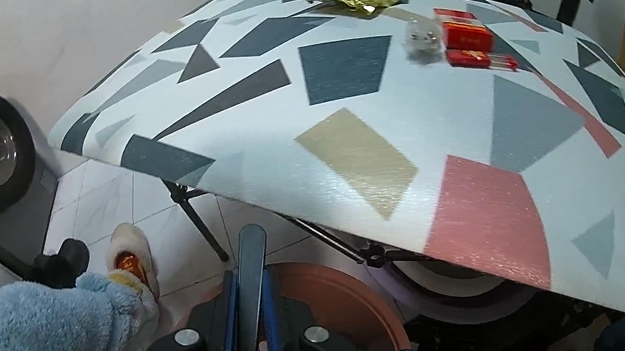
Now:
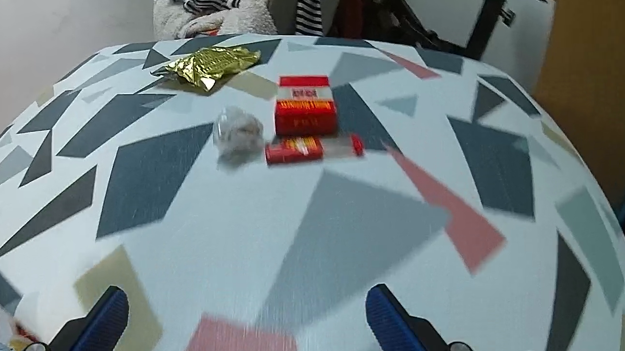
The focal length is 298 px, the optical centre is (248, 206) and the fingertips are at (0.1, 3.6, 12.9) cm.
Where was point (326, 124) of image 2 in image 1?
[485, 44]
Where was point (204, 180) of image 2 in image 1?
[402, 69]
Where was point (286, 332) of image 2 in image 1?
[515, 172]
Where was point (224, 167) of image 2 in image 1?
[415, 63]
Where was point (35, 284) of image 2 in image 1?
[234, 147]
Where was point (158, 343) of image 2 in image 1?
[415, 178]
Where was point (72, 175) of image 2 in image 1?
[251, 68]
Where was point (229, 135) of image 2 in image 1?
[425, 36]
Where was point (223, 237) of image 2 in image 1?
[439, 106]
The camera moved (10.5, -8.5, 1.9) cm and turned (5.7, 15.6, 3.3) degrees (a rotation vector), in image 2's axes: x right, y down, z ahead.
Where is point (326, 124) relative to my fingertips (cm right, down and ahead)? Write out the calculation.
In image 1: (485, 44)
Lens distortion: too large to triangulate
Estimated depth ≈ 25.7 cm
Right of the camera ≈ 7.1 cm
Down from the camera ≈ -7.5 cm
Offset = (right, down, depth) − fingertips = (7.1, -7.5, 25.7) − (0.1, 3.6, 12.9) = (7.0, -11.1, 12.8) cm
Between the fingers? no
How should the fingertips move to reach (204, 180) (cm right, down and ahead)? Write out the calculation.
In image 1: (402, 69)
Lens distortion: too large to triangulate
Estimated depth ≈ 24.7 cm
Right of the camera = (x − centre x) × depth ÷ focal length = (204 − 248) × 24.7 ÷ 298 = -3.6 cm
Down from the camera = (y − centre y) × depth ÷ focal length = (180 − 206) × 24.7 ÷ 298 = -2.2 cm
Offset = (right, down, depth) − fingertips = (-3.6, -2.2, 24.7) − (0.1, 3.6, 12.9) = (-3.7, -5.8, 11.8) cm
Between the fingers? no
